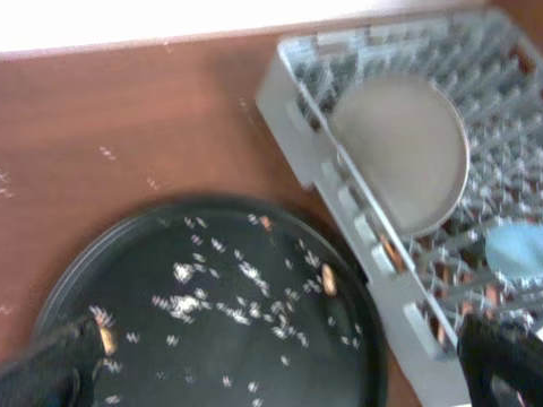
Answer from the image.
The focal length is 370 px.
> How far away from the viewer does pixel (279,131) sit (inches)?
Looks like 20.3 in.
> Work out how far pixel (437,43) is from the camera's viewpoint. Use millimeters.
The depth is 636 mm.
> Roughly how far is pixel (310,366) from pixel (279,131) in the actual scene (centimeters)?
They're about 30.5 cm apart.
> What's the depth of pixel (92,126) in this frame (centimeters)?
Roughly 46.7 cm from the viewpoint.
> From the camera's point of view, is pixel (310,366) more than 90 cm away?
no
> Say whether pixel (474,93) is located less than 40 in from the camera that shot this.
yes
